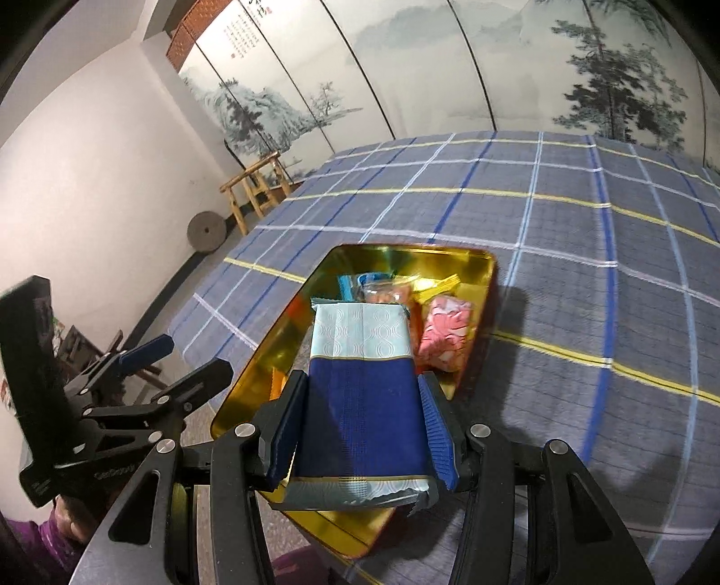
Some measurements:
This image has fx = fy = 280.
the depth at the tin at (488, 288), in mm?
182 mm

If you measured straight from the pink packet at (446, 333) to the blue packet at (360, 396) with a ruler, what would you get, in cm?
10.3 cm

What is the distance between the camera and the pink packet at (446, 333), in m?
0.188 m

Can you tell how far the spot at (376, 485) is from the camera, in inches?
3.2 in

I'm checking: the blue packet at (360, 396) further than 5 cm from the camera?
yes

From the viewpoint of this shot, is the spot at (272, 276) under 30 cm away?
no

